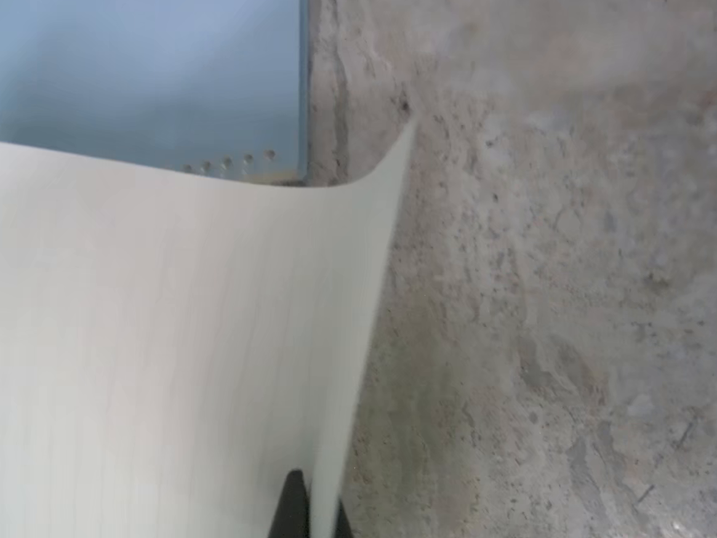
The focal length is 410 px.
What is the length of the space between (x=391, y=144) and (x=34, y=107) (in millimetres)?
186

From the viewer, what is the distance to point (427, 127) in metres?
0.16

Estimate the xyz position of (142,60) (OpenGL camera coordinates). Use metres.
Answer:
(-0.104, 0.094, -0.185)

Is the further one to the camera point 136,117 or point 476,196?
point 136,117

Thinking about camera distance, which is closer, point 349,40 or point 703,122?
point 703,122

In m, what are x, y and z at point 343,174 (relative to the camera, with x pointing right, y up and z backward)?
(-0.007, 0.035, -0.164)

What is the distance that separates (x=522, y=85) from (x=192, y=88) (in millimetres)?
135

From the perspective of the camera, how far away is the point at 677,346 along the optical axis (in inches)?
5.48

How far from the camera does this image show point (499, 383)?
146 mm

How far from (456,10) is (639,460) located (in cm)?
15.5

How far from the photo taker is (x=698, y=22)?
0.488 ft

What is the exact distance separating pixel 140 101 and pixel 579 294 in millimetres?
194

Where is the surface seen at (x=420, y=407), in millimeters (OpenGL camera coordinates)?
(20, -45, -150)

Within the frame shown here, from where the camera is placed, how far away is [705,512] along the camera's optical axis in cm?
13.4

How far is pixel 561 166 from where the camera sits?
0.494 feet

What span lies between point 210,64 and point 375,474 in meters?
0.17

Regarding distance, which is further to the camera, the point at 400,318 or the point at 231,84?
the point at 231,84

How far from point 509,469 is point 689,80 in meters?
0.13

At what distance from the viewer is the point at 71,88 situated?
190mm

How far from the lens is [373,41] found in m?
0.17

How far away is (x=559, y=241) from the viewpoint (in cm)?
14.8
